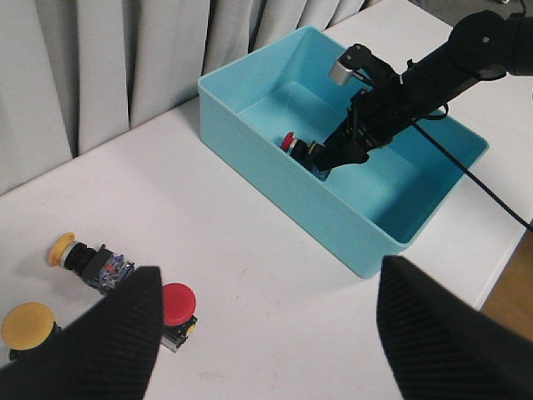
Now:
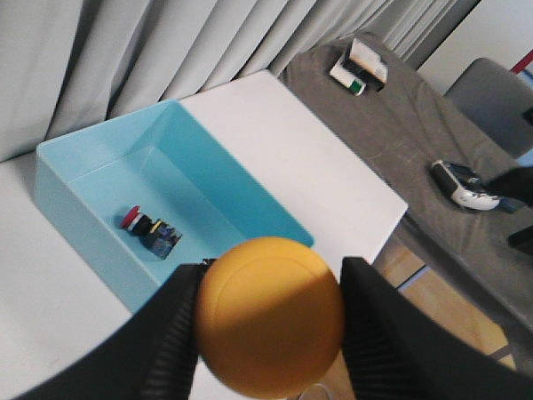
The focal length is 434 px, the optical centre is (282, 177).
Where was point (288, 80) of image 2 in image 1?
[421, 0]
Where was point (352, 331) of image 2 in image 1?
on the gripper
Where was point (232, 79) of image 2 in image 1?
[360, 9]
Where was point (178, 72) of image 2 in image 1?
[308, 4]
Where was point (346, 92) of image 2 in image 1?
[492, 2]
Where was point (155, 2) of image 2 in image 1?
out of view
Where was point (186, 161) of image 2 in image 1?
[330, 89]
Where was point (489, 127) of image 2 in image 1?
out of view
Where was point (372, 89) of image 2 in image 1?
out of view
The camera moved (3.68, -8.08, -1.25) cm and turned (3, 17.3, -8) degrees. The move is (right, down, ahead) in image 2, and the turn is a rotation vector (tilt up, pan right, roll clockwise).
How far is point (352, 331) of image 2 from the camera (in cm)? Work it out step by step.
Match in image 1: it moves with the camera, so can't triangulate
Depth ≈ 10.5 cm
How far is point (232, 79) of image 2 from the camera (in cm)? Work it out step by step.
Match in image 1: (360, 9)
Lens distortion: small
Without the rotation = (360, 9) rotated by (-3, -17.3, 8) degrees = (248, 40)
Parallax in y = 40 - 79 = -39 px
Pixels from centre = 40 - 177 = -137 px
Depth = (focal length · move down - pixels from centre · move ahead) / parallax = (434 · (-8.08) - (-137) · (-1.25)) / (-39) = (-3506.72 - 171.25) / (-39) = -3677.97 / (-39) = 94.3 cm
